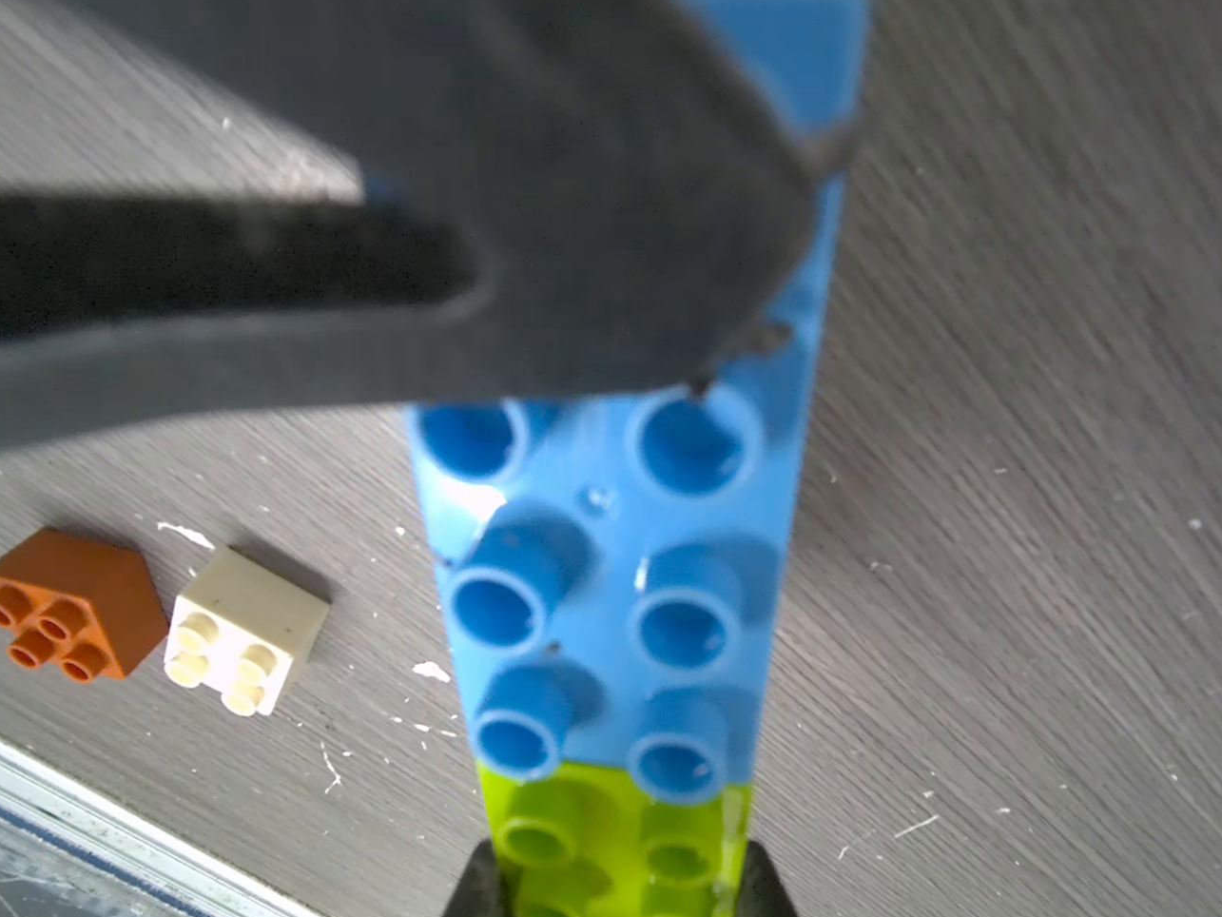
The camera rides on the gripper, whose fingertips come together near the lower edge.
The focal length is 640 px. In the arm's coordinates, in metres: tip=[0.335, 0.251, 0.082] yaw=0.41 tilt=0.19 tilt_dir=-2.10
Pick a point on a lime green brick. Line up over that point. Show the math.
Lime green brick: at (621, 885)
Spot straight below the gripper: (687, 878)
Offset right in the picture ≈ -0.007 m
Offset up in the picture ≈ 0.012 m
Picture right, in the arm's axes = (cos(yaw), sin(yaw)) = (cos(0.41), sin(0.41)) = (0.917, 0.399)
Picture up, in the arm's axes = (-sin(yaw), cos(yaw)) = (-0.399, 0.917)
Move = offset right · picture right + offset up · picture up = -0.007 · (0.917, 0.399) + 0.012 · (-0.399, 0.917) = (-0.011, 0.008) m
Goal = tip + move = (0.335, 0.251) + (-0.011, 0.008) = (0.324, 0.259) m
Length of the move = √((-0.011)² + 0.008²) = 0.014 m
Lined up already (within 0.02 m)? 0.014 < 0.02, so yes
